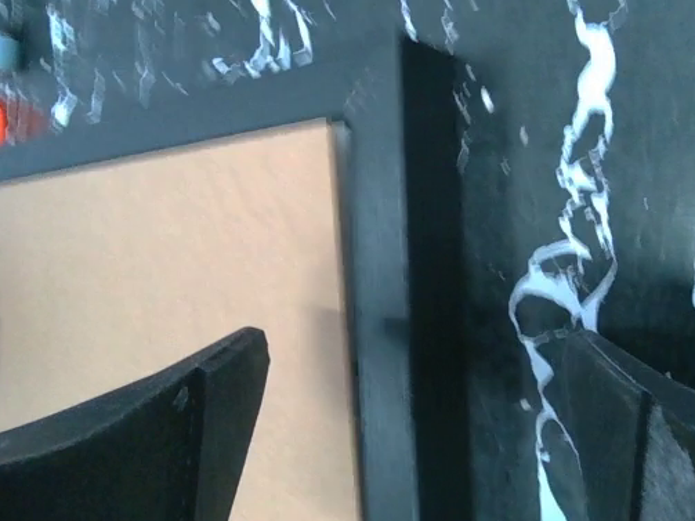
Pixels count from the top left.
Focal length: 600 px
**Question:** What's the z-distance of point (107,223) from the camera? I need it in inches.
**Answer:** About 10.0 inches

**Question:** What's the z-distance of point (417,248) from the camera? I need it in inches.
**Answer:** About 6.2 inches

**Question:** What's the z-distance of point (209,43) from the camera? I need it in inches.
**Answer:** About 9.7 inches

